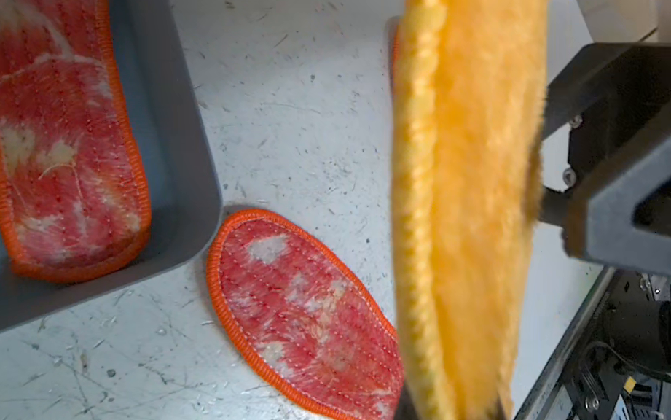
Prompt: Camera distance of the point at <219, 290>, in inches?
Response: approximately 11.3 in

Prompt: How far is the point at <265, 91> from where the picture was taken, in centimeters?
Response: approximately 32.3 cm

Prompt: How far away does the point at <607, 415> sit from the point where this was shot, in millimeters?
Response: approximately 456 mm

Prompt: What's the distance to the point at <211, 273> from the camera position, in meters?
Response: approximately 0.285 m

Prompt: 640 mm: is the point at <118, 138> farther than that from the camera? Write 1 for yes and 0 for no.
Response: 0

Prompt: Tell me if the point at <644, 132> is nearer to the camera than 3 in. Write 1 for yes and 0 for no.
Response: 0

